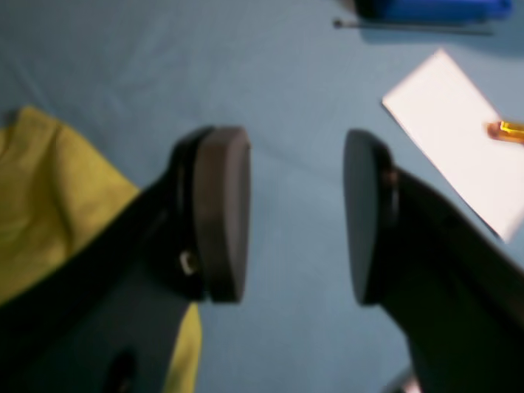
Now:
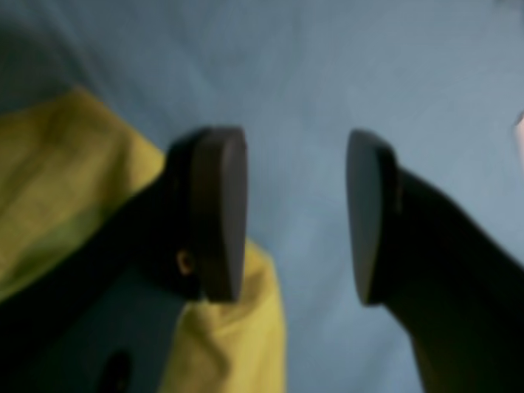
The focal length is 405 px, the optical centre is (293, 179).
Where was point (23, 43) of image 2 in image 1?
[7, 92]
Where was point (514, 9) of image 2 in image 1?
[350, 36]
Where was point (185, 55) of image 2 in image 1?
[108, 89]
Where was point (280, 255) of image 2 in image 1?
hidden
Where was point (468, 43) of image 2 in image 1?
[316, 60]
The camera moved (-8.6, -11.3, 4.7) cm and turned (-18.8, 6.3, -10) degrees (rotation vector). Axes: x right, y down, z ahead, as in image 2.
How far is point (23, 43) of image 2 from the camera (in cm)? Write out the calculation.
In image 1: (7, 92)
Lens distortion: small
Without the rotation = (7, 92) rotated by (18.8, -6.3, 10) degrees = (-87, -153)
Disparity in y = -153 − 43 = -196 px
Pixels from centre = -153 − 179 = -332 px
Depth = (focal length × move down − pixels from centre × move ahead) ÷ disparity = (405 × (-11.3) − (-332) × 4.7) ÷ (-196) = (-4576.5 − (-1560.4)) ÷ (-196) = -3016.1 ÷ (-196) = 15.4 cm
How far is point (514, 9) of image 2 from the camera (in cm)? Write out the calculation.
In image 1: (350, 36)
Lens distortion: small
Without the rotation = (350, 36) rotated by (18.8, -6.3, 10) degrees = (353, -124)
Disparity in x = 353 − 514 = -161 px
Pixels from centre = 353 − 293 = 60 px
Depth = (focal length × move right − pixels from centre × move ahead) ÷ disparity = (405 × (-8.6) − 60 × 4.7) ÷ (-161) = (-3483 − 282) ÷ (-161) = -3765 ÷ (-161) = 23.4 cm
